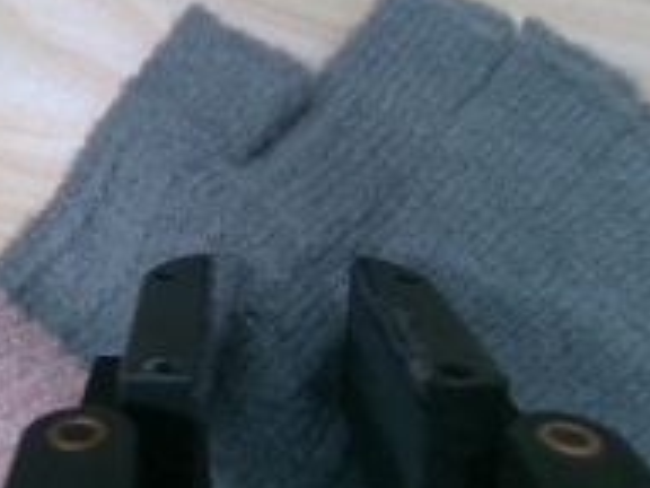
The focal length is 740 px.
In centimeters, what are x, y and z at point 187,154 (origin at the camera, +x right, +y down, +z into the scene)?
(-2.3, -1.5, 12.1)

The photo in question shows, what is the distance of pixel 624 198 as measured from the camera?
114mm

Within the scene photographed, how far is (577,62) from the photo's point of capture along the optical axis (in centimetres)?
13.0

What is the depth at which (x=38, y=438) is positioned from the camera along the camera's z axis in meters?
0.06

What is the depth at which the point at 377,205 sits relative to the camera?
11.6 cm

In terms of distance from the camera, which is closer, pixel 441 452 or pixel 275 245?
pixel 441 452

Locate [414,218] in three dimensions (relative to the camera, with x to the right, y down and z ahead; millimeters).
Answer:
(13, -4, 115)

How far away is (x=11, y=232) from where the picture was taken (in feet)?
0.47

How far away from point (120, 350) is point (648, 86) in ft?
0.37

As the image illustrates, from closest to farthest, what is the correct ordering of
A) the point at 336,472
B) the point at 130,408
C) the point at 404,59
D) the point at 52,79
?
1. the point at 130,408
2. the point at 336,472
3. the point at 404,59
4. the point at 52,79

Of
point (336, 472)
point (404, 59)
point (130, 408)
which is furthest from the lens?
point (404, 59)

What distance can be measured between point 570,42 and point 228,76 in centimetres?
6.5

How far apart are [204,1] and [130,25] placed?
0.02 metres

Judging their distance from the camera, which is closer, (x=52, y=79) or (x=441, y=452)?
(x=441, y=452)

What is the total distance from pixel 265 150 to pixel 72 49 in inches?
2.50

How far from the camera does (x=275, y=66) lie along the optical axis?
0.431 feet

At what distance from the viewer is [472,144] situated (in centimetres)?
12.1

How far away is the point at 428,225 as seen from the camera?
0.11 meters

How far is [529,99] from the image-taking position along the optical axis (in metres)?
0.12

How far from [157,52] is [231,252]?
0.165 ft

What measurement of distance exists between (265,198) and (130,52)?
0.06 metres

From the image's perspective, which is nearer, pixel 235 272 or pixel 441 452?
pixel 441 452

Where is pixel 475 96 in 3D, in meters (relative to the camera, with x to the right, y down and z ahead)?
(0.024, -0.024, 0.126)
